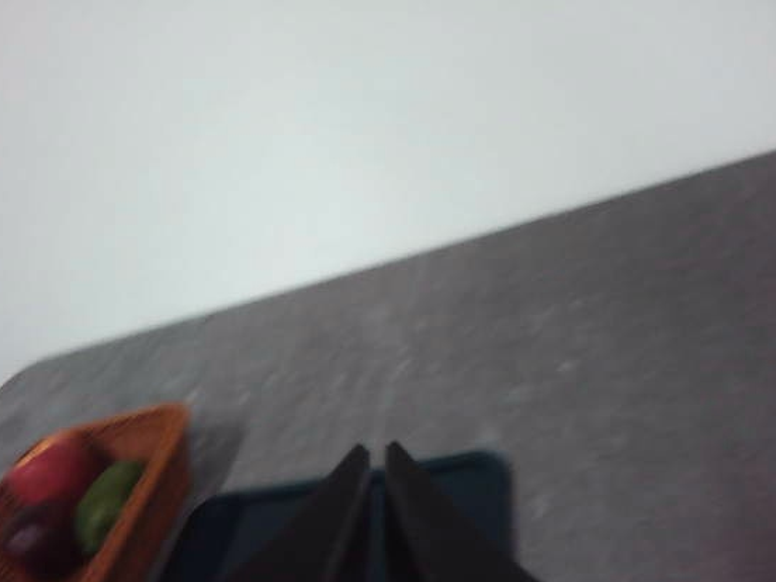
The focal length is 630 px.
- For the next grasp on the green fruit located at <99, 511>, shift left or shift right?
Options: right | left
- left
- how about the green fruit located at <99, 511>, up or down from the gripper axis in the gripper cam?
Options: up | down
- down
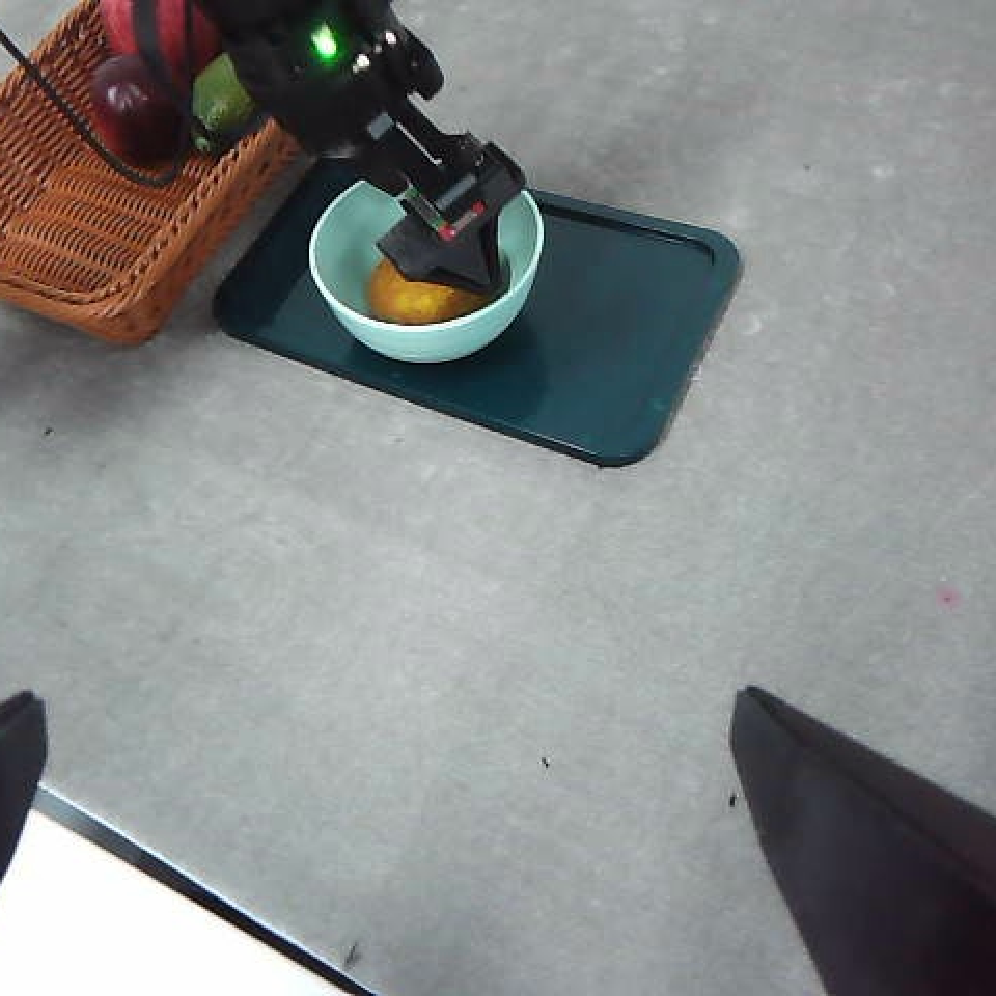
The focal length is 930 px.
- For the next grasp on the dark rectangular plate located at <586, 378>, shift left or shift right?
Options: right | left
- right
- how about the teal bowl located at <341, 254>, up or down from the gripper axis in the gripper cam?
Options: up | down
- up
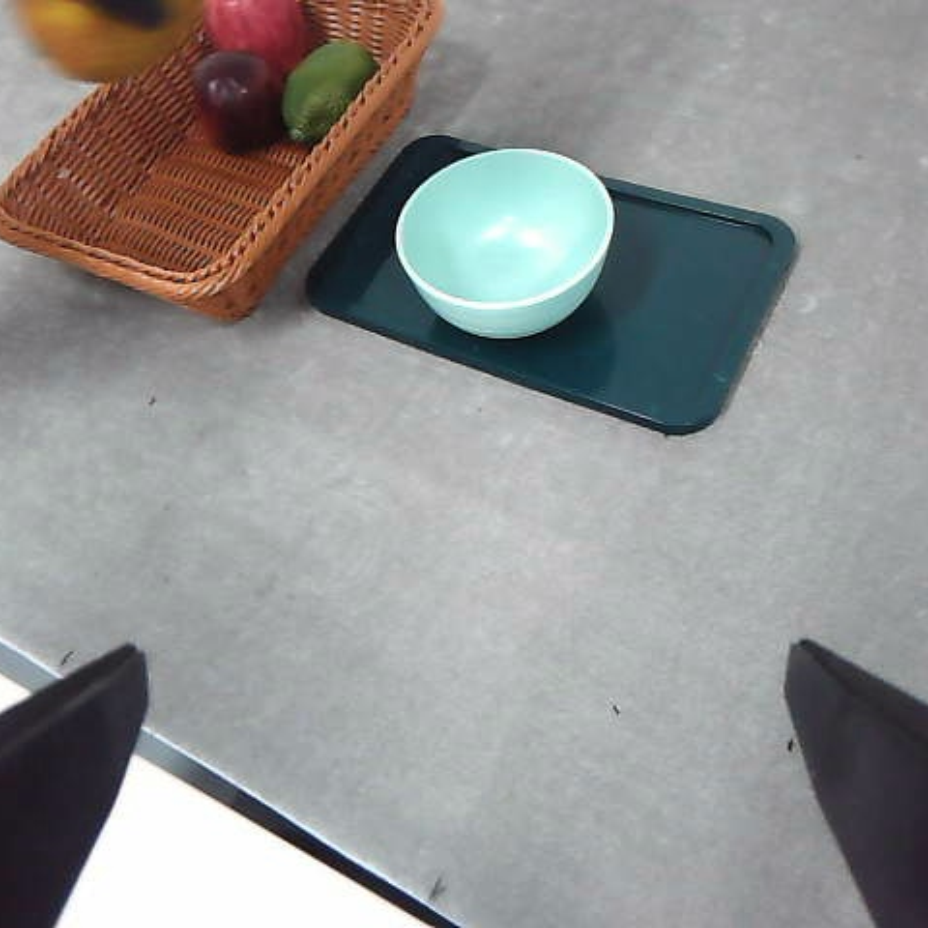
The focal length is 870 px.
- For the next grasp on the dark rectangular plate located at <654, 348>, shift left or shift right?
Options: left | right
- right
